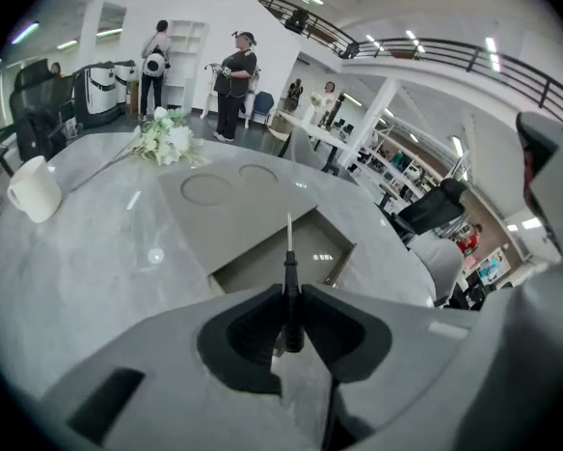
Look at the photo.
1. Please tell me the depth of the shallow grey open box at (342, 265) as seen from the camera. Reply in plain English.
The shallow grey open box at (342, 265) is at a depth of 23.1 centimeters.
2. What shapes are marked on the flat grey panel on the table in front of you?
Two circles
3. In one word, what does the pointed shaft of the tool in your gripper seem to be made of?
Metal
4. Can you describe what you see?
My gripper is holding a thin pointed tool with a black handle above a table with a shallow grey box, white flowers and a white mug, in a large office-like room with several people in the background.
